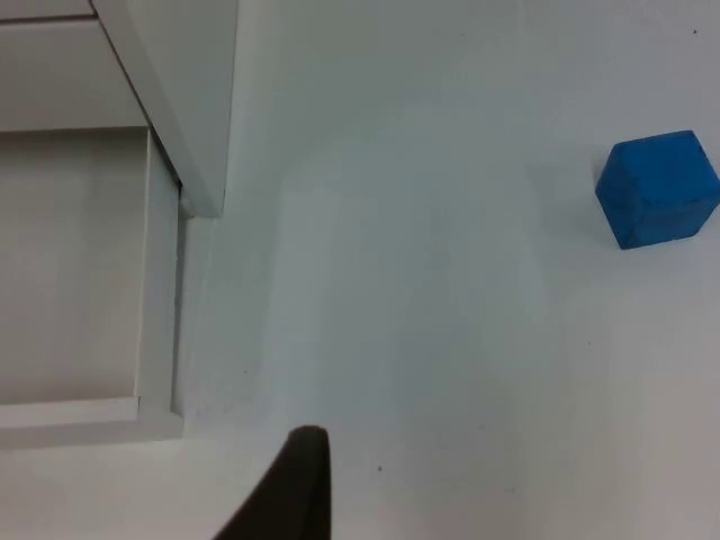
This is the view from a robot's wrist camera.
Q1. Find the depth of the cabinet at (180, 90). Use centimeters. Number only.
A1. 39.0

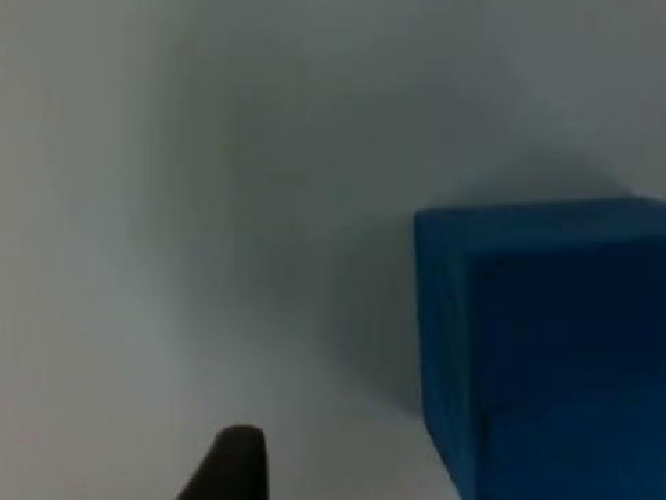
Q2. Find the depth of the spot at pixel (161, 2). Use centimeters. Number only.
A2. 17.4

